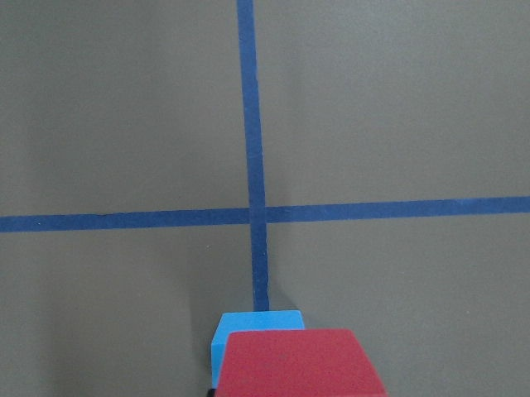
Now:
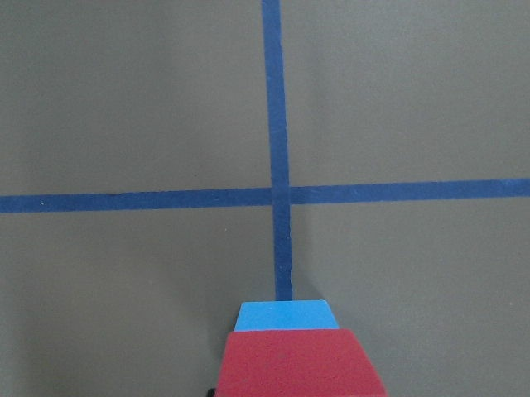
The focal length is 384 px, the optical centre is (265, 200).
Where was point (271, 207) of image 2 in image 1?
[249, 225]
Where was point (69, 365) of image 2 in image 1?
[63, 372]
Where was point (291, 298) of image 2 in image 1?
[267, 308]
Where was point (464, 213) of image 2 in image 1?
[423, 230]
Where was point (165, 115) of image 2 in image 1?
[152, 142]
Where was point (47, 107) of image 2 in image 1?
[44, 135]
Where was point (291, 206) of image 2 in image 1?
[267, 224]
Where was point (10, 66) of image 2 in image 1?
[9, 98]
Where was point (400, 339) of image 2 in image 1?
[368, 345]
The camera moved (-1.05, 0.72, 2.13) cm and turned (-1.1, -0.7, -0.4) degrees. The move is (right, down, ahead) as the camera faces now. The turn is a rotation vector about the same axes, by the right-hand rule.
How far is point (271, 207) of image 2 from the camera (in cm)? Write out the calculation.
Match in image 1: (249, 225)
Lens distortion: small
Corrected for the turn = (249, 225) rotated by (1.1, 0.7, 0.4) degrees = (254, 217)
Parallax in x = 254 - 271 = -17 px
Pixels from centre = 254 - 265 = -11 px
Depth = (focal length * move right - pixels from centre * move ahead) / parallax = (384 * (-1.05) - (-11) * 2.13) / (-17) = (-403.2 - (-23.43)) / (-17) = -379.77 / (-17) = 22.3 cm
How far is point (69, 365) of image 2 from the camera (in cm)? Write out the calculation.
Match in image 1: (63, 372)
Lens distortion: small
Corrected for the turn = (63, 372) rotated by (1.1, 0.7, 0.4) degrees = (69, 361)
Parallax in y = 361 - 365 = -4 px, too small to triangulate
Depth: about 22.6 cm
